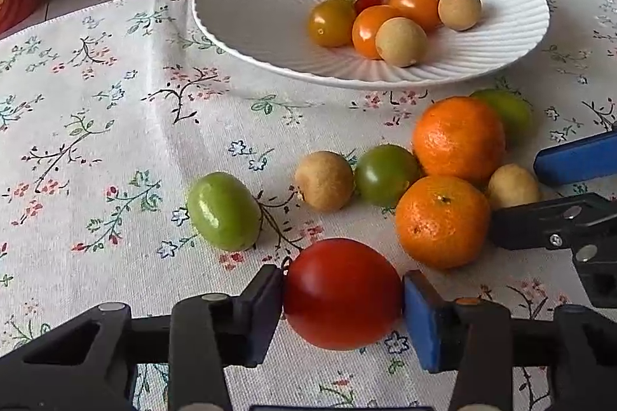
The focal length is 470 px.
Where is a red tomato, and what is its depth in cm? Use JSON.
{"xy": [342, 291], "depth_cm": 13.8}
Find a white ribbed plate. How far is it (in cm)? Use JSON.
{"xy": [254, 2], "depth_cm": 27.5}
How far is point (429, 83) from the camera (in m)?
0.192
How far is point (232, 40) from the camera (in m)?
0.224
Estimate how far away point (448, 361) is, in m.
0.100
